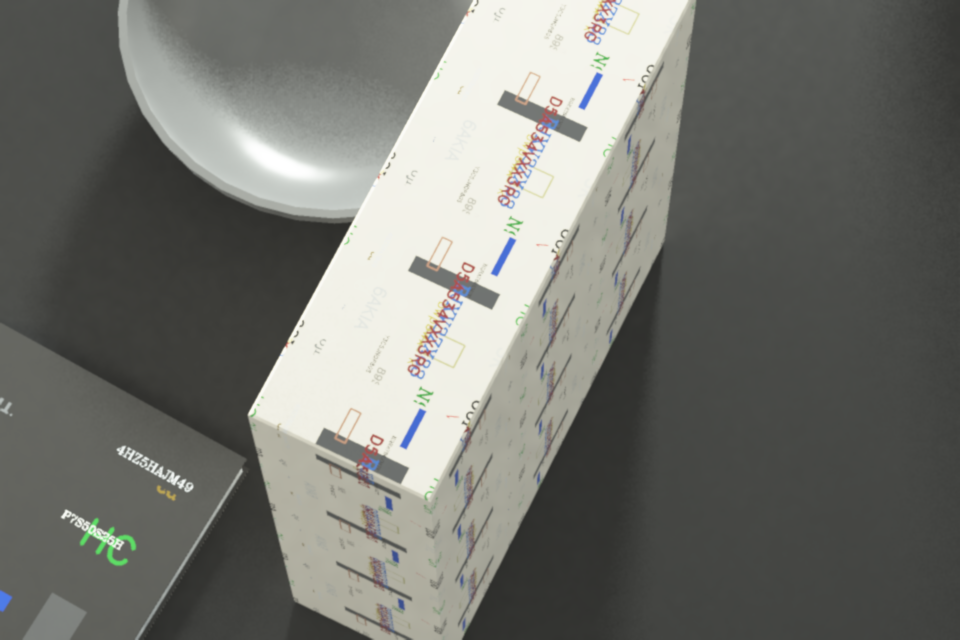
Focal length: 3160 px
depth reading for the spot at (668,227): 112.4 cm
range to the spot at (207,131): 112.2 cm
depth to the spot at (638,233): 104.4 cm
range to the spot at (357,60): 114.2 cm
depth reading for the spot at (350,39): 114.5 cm
